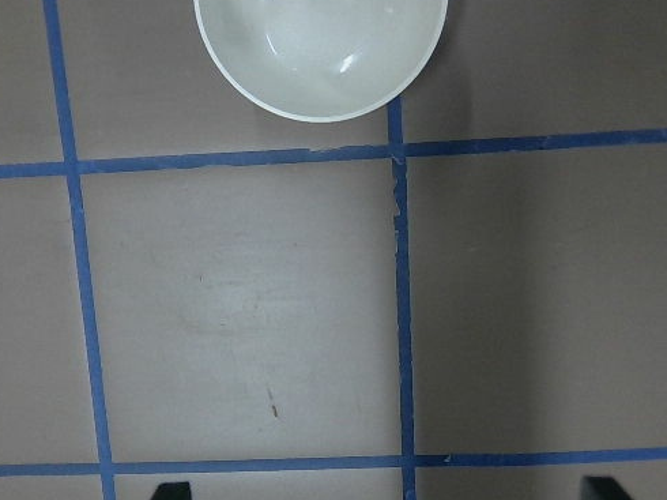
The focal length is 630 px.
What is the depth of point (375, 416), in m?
0.487
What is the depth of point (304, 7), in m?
0.435
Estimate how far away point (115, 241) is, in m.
0.472
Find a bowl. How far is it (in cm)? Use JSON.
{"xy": [319, 25], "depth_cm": 43.6}
